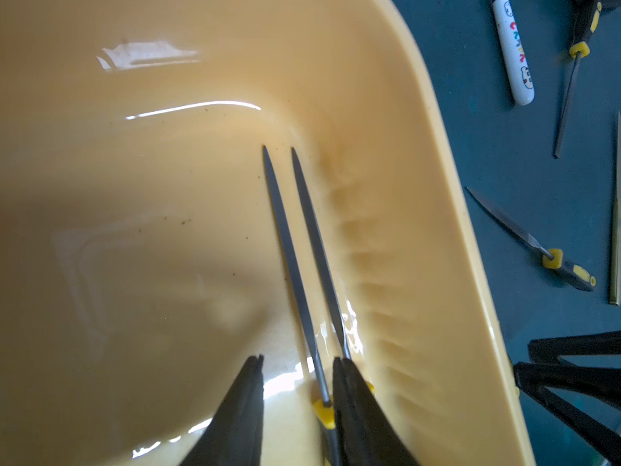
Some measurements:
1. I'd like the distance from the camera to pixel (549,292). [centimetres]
It's 23.8 cm away.
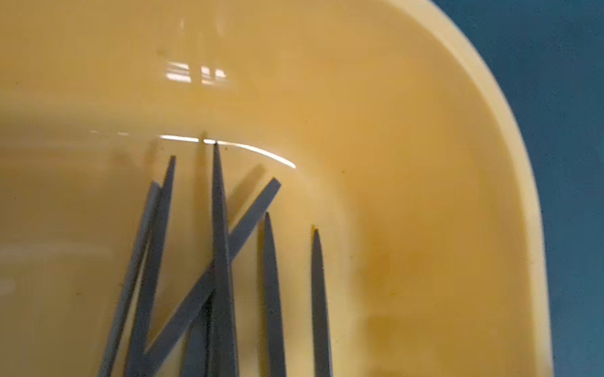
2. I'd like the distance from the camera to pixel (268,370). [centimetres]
It's 12.8 cm away.
